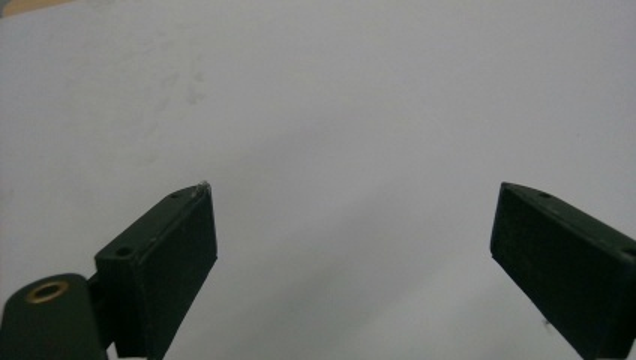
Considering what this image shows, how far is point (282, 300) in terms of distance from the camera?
0.15 meters

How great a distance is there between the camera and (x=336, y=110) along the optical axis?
0.22 meters

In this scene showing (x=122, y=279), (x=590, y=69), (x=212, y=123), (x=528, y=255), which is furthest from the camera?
(x=590, y=69)

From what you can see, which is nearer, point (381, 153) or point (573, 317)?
point (573, 317)

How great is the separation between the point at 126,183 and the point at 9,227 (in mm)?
61

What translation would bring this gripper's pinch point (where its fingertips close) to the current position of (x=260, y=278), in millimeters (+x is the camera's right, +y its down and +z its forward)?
(-37, 40, 43)

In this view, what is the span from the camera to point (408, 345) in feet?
0.46

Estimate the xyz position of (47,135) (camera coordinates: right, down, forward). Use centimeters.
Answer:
(-17.5, -2.9, 20.8)

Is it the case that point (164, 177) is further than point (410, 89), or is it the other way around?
point (410, 89)

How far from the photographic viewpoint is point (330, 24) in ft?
0.89

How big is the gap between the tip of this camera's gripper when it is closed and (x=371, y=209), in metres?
0.07

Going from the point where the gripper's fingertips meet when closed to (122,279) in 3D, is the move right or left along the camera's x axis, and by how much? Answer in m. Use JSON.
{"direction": "left", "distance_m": 0.047}

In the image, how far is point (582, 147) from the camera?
19.7 centimetres

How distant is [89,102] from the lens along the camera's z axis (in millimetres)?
224

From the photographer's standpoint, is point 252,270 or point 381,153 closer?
point 252,270

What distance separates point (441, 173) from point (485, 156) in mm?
31

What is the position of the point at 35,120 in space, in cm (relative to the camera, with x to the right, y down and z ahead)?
(-18.9, -4.0, 21.6)

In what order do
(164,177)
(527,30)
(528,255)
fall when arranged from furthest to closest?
(527,30) > (164,177) > (528,255)

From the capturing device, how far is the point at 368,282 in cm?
15.4

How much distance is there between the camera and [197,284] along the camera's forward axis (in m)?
0.09

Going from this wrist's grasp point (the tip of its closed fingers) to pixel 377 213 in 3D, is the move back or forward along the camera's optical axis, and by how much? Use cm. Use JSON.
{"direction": "forward", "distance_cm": 6.0}

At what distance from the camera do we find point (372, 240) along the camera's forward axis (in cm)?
16.5

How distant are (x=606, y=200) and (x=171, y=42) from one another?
0.31m

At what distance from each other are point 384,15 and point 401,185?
0.17 m

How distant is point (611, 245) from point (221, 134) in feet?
0.63

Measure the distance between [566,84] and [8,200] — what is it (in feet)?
1.19

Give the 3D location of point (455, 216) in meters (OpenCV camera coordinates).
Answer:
(0.072, 0.019, 0.171)
